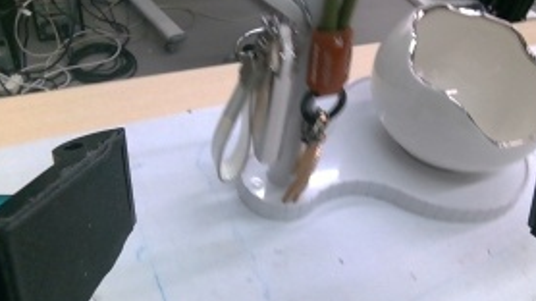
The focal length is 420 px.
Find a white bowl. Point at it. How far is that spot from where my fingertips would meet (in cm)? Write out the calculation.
Where the fingertips would meet: pixel (325, 151), depth ≈ 11.4 cm
White bowl: pixel (463, 87), depth ≈ 35.6 cm
Forward = object depth − fingertip depth = 35.6 − 11.4 = 24.2 cm
Right of the fingertips ≈ 13.9 cm
Down from the fingertips ≈ -3.8 cm
Distance = √(forward² + right² + down²) = √(24.2² + 13.9² + (-3.8)²) = 28.2 cm
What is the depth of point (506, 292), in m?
0.264
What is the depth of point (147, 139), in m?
0.314
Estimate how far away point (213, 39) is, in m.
1.648
